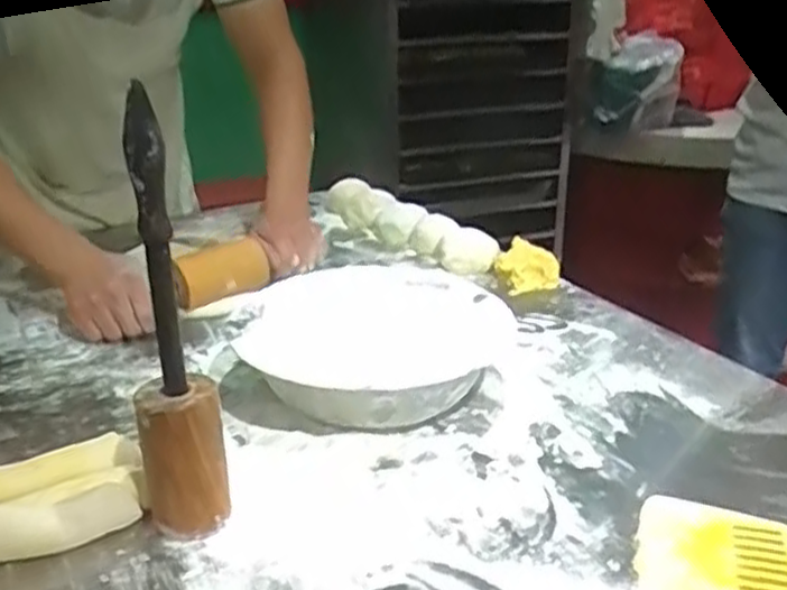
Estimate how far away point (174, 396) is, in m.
0.584
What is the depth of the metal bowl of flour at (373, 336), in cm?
87.3
